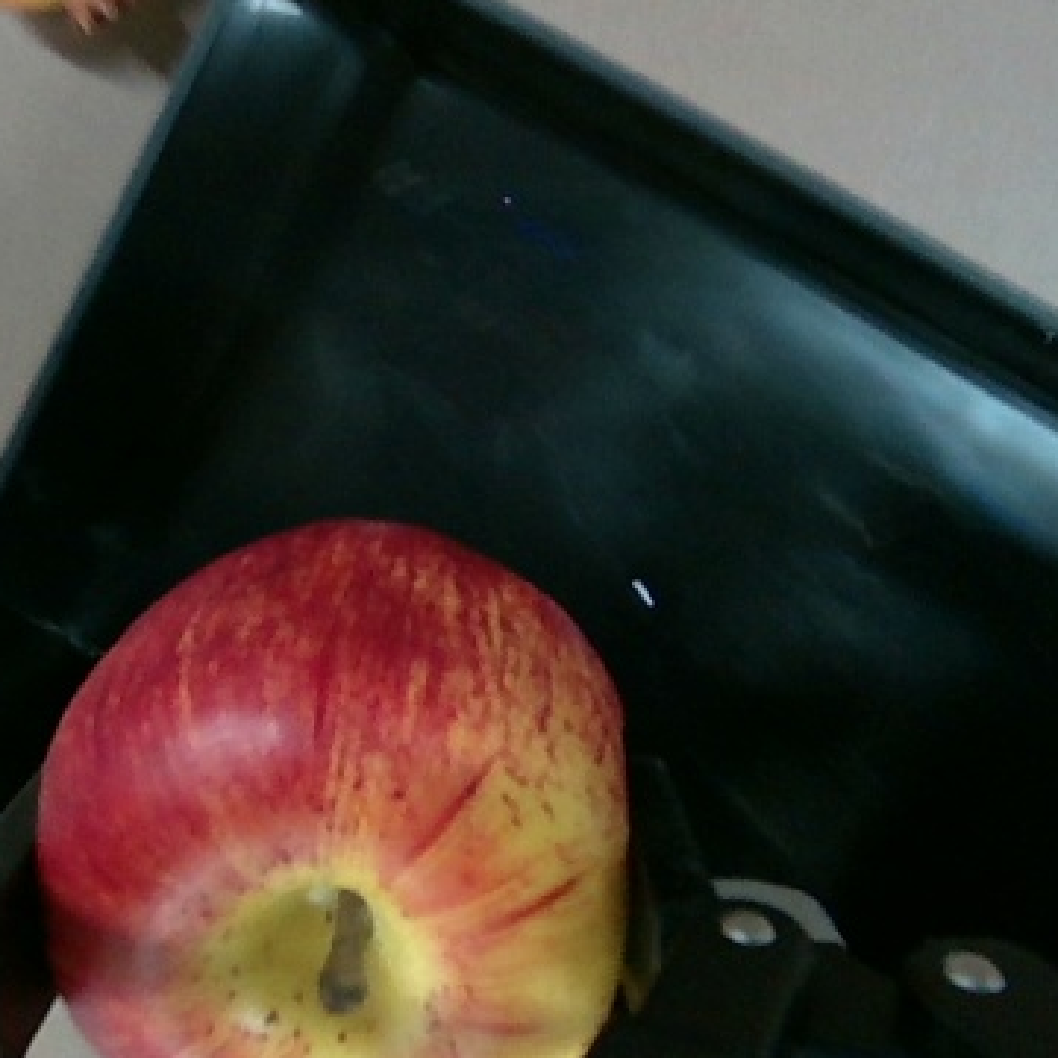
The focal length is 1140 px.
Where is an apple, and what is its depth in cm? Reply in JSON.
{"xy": [333, 833], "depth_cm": 11.9}
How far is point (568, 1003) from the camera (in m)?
0.123
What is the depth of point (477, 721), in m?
0.123
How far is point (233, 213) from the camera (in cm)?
31.7
